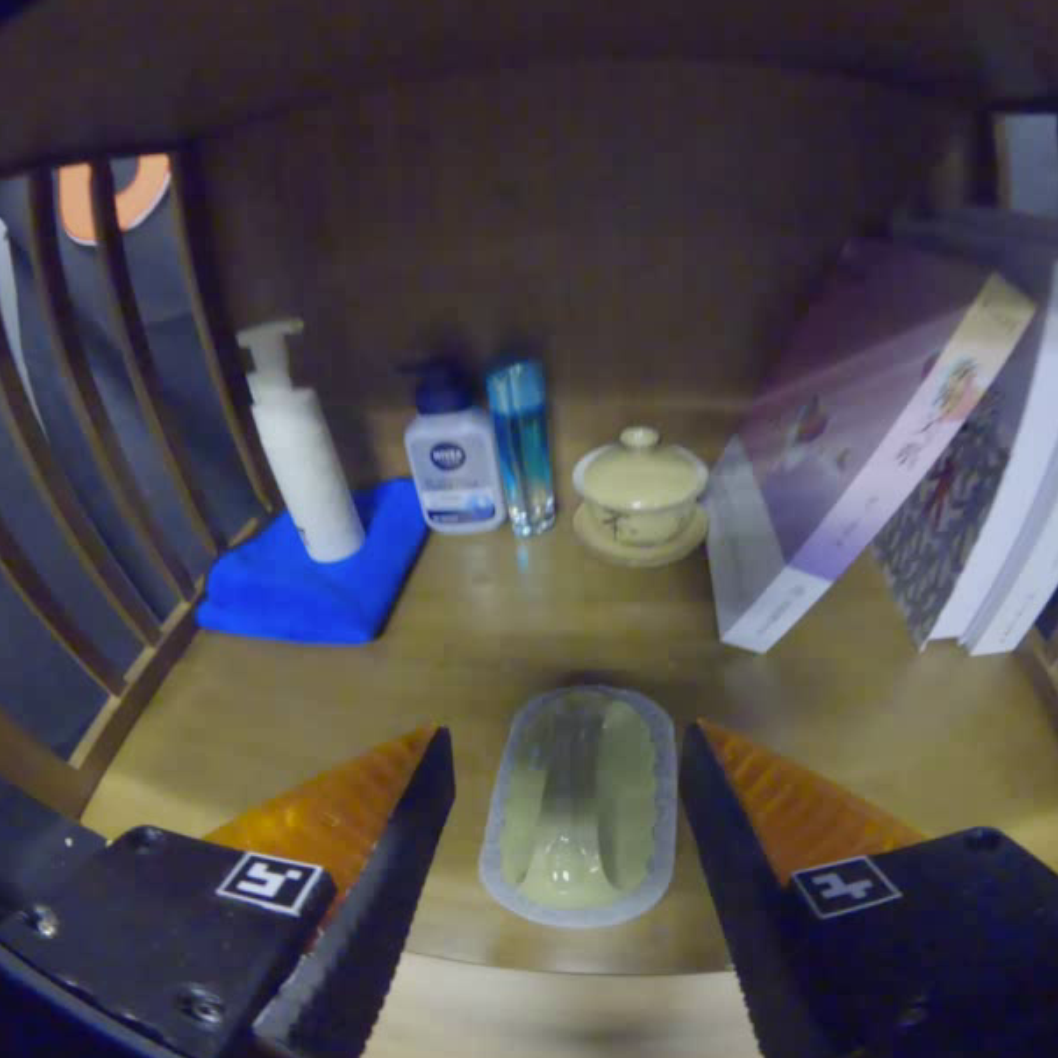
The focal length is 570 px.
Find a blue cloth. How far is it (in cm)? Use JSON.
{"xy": [279, 597], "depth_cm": 30.8}
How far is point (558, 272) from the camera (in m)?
0.31
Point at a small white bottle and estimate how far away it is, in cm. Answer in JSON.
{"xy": [451, 430], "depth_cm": 33.8}
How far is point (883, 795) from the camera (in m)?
0.19
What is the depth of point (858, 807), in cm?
8.9
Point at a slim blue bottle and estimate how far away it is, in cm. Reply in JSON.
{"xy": [513, 383], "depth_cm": 31.1}
